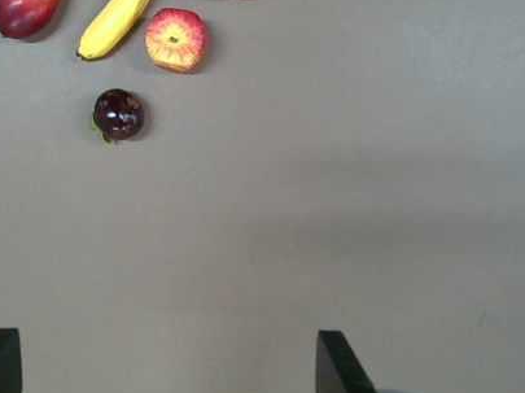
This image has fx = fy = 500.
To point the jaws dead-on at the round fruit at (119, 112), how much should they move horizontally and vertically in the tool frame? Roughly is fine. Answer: Go 8 centimeters left and 9 centimeters up.
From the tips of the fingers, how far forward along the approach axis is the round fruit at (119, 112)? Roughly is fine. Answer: 42 centimeters in the pointing direction.
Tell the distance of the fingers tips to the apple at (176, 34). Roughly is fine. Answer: Something like 44 centimeters.
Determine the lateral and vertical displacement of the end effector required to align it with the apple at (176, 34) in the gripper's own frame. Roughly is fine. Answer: Move the gripper 2 centimeters left and 17 centimeters up.
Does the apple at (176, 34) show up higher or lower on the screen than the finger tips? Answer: The apple at (176, 34) is higher in the photo.
